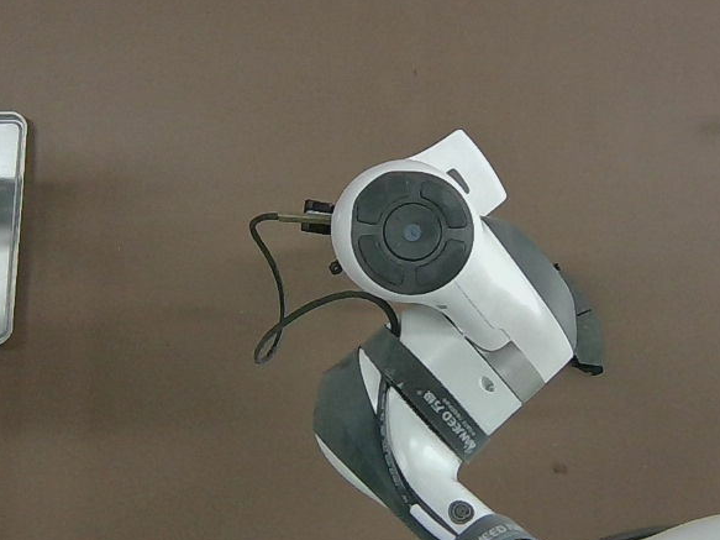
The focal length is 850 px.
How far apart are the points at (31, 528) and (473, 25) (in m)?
0.678
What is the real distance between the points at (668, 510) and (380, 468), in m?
0.468
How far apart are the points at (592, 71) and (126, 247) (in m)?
0.523
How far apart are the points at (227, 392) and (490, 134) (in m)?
0.380
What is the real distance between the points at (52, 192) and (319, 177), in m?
0.277
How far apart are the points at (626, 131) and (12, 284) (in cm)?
65.1
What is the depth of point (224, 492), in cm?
84.6
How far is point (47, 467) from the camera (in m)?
0.837
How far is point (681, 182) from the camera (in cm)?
89.2
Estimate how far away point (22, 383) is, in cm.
85.0
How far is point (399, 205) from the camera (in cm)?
47.5
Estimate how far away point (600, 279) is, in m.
0.877
